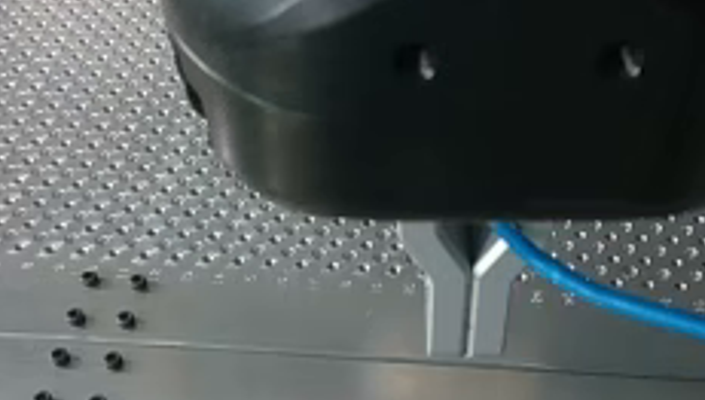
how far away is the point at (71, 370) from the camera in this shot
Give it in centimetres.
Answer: 53.3 centimetres
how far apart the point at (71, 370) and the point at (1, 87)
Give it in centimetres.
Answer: 28.2 centimetres
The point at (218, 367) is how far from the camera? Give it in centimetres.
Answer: 53.4 centimetres
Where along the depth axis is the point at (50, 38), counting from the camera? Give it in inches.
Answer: 30.2 inches
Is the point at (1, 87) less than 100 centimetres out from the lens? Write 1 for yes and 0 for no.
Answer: 1
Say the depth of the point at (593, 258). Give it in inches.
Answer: 23.2 inches
